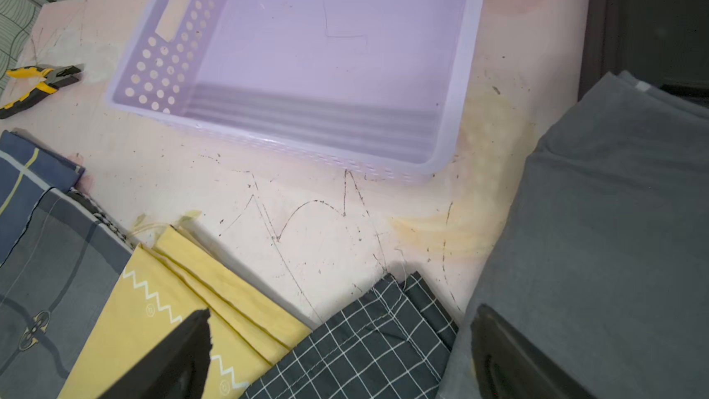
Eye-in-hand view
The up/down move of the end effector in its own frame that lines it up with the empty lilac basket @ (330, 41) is 0.063 m up.
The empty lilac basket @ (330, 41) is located 0.295 m from the end effector's fingertips.
